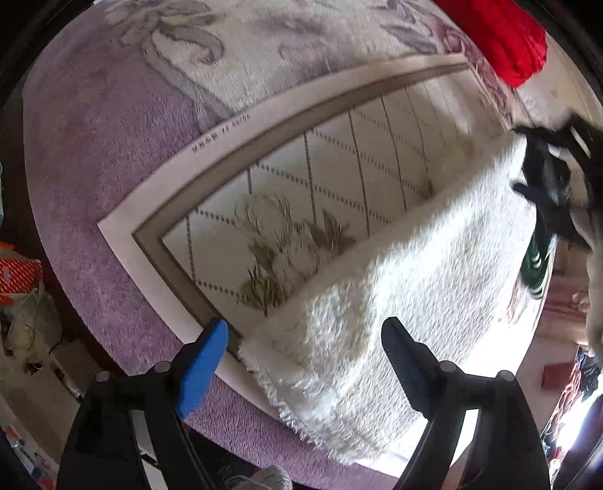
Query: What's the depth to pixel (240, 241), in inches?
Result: 7.2in
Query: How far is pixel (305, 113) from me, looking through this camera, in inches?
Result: 7.7in
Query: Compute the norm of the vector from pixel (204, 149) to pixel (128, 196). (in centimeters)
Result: 7.9cm
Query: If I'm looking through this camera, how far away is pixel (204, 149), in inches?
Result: 6.7in
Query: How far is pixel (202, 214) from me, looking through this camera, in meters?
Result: 0.173m
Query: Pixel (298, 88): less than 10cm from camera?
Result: No
